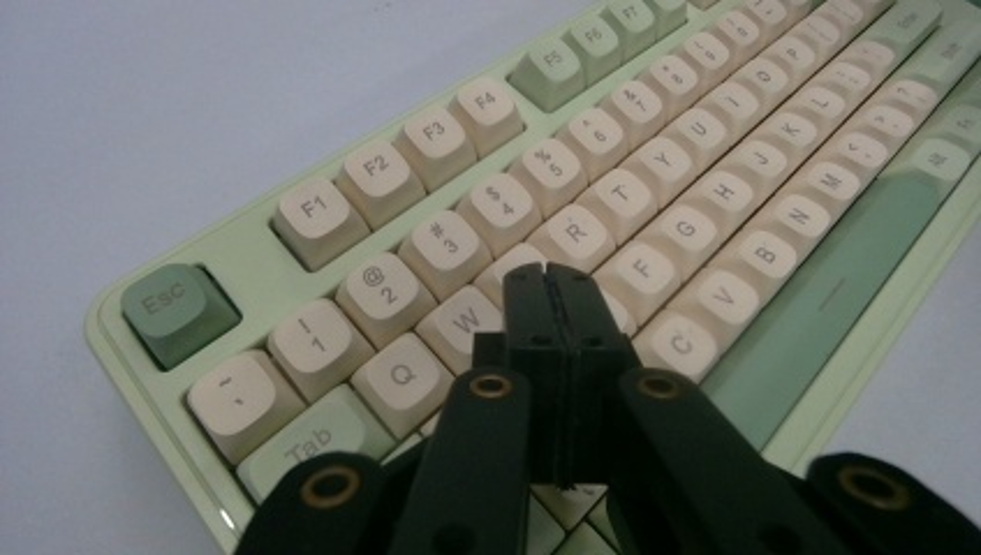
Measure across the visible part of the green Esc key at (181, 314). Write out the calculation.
True size ~ 1.9 cm
Edge pixels: (153, 273), (202, 346)
Apparent size = sqrt((202 - 153)**2 + (346 - 273)**2) = 88 px
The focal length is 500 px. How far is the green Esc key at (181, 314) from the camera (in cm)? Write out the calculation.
Depth = focal length * true size / apparent size = 500 * 1.9 / 88 = 10.8 cm
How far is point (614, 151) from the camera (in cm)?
14.5
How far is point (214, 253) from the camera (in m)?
0.12
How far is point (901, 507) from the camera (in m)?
0.05
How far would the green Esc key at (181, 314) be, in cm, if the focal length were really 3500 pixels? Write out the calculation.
Depth = focal length * true size / apparent size = 3500 * 1.9 / 88 = 75.6 cm
